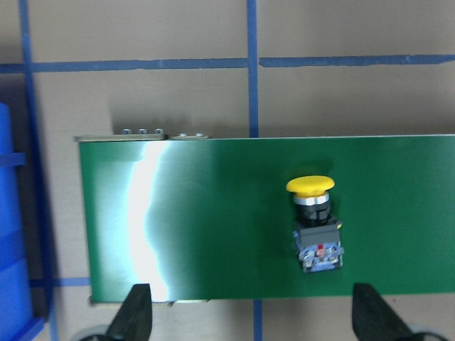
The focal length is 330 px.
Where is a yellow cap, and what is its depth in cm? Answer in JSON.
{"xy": [310, 186], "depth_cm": 28.4}
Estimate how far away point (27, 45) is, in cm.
35.3
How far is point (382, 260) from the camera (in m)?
0.304
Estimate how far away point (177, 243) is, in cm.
30.3
